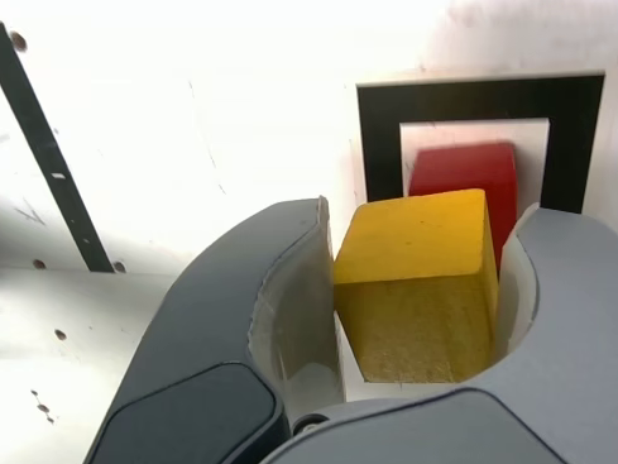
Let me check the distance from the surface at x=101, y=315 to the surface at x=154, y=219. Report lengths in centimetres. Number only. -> 10.6
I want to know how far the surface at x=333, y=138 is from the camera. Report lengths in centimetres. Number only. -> 23.0
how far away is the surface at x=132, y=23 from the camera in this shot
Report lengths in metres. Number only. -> 0.229
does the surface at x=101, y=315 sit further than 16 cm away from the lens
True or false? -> true
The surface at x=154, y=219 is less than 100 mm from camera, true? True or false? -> false
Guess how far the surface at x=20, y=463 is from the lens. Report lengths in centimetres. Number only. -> 52.1
